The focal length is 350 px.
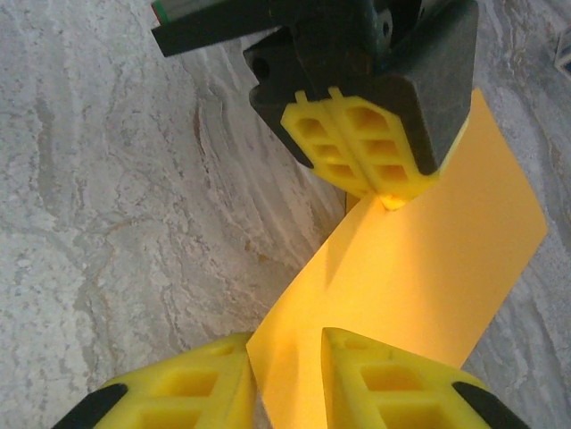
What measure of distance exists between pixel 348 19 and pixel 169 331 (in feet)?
0.36

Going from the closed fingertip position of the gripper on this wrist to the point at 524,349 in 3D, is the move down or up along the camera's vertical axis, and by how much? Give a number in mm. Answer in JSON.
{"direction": "down", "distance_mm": 35}

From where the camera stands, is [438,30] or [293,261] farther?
[293,261]

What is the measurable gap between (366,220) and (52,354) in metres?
0.11

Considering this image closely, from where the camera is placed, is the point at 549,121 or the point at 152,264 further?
the point at 549,121

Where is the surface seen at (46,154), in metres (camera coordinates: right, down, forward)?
(-0.088, -0.022, 0.126)

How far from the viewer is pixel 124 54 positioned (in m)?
0.15

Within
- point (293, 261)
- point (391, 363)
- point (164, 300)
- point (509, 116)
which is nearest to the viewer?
point (391, 363)

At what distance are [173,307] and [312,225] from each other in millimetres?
68

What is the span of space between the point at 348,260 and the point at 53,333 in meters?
0.10

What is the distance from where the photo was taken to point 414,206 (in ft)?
0.45

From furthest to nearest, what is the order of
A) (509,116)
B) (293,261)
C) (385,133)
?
1. (509,116)
2. (293,261)
3. (385,133)

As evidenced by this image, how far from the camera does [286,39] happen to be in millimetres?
90

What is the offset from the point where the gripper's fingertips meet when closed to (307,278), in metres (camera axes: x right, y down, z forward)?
(0.005, -0.016, 0.014)

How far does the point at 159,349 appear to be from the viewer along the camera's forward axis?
0.391 feet

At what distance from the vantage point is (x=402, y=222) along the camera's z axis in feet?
0.43

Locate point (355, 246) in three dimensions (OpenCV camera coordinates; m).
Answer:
(0.024, 0.011, 0.119)

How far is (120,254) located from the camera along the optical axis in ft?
0.41

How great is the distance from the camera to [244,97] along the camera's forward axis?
16.6 centimetres

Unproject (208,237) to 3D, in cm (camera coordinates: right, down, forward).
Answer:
(-3.1, 0.9, 13.8)

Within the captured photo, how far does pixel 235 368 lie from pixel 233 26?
8.0 centimetres

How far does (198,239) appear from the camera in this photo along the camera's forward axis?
137mm

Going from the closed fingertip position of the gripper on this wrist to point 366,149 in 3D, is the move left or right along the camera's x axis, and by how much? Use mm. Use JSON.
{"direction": "right", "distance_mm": 22}

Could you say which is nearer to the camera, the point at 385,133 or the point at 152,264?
the point at 385,133

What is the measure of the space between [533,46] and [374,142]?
296 millimetres

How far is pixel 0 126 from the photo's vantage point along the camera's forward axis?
0.404 ft

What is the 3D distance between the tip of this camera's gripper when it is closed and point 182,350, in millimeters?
49
